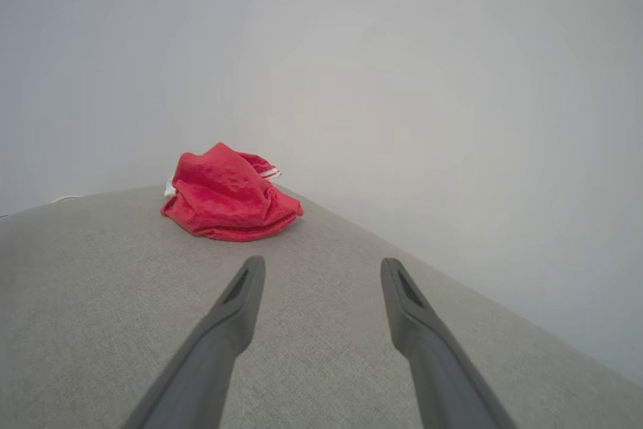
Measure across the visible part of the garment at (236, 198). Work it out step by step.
Real span ≈ 17.4 cm
Edge pixels: (174, 176), (294, 220)
Span in pixels = √((294 - 174)² + (220 - 176)²) = 128 px
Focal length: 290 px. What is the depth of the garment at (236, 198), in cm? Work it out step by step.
Distance from the camera = focal length × real span / span in pixels = 290 × 17.4 / 128 = 39.4 cm
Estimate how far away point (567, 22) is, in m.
0.40
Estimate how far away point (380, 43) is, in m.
0.57
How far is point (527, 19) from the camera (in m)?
0.43
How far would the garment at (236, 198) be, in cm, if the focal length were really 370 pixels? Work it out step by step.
Distance from the camera = focal length × real span / span in pixels = 370 × 17.4 / 128 = 50.3 cm
